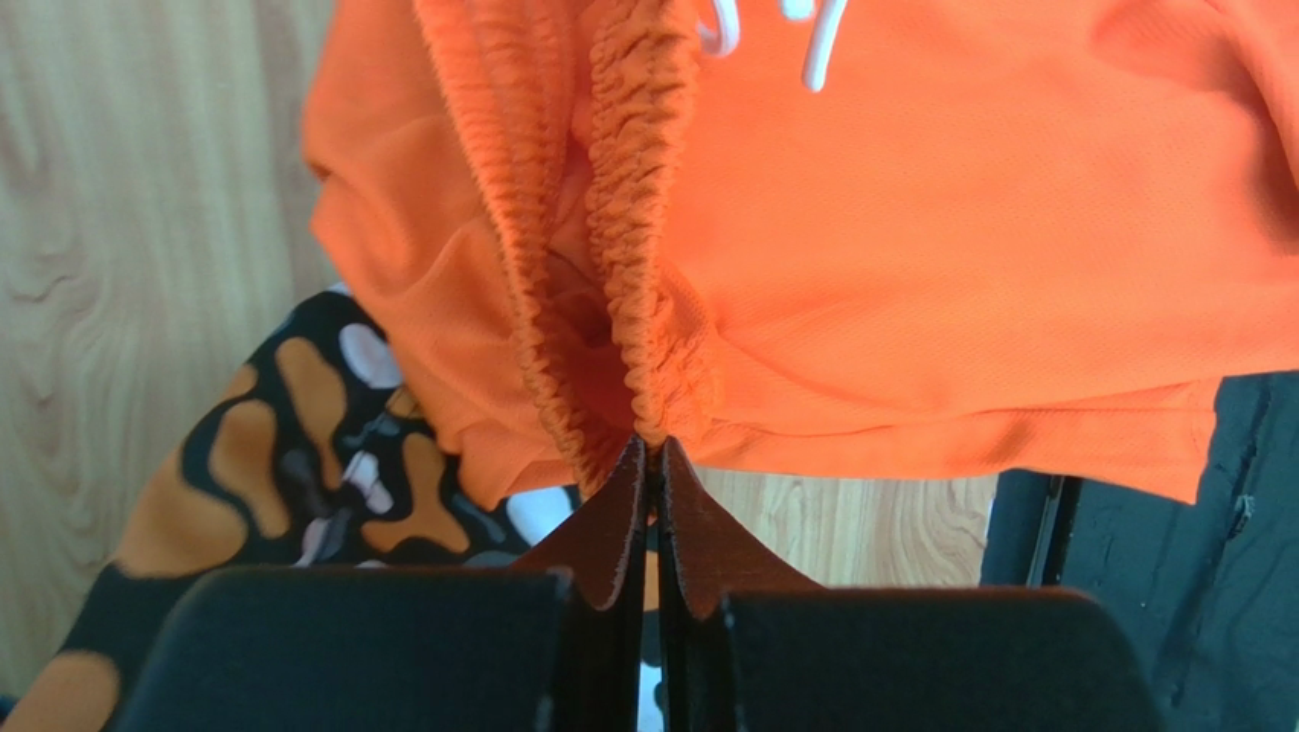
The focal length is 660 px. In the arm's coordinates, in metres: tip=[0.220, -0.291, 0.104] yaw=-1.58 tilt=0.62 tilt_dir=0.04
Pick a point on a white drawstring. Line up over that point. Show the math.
White drawstring: pixel (817, 46)
Going straight down, the gripper lands at: (665, 357)
Offset right in the picture: about 0.045 m
Offset up in the picture: about 0.102 m
Picture right, in the arm's axes = (cos(yaw), sin(yaw)) = (cos(-1.58), sin(-1.58)) = (-0.009, -1.000)
Picture up, in the arm's axes = (-sin(yaw), cos(yaw)) = (1.000, -0.009)
Move = offset right * picture right + offset up * picture up = 0.045 * (-0.009, -1.000) + 0.102 * (1.000, -0.009) = (0.102, -0.046) m
Target = tip + move = (0.220, -0.291) + (0.102, -0.046) = (0.322, -0.337) m
Distance to move = sqrt(0.102^2 + (-0.046)^2) = 0.112 m
Lined up to begin with (within 0.02 m)? 0.112 >= 0.02, so no
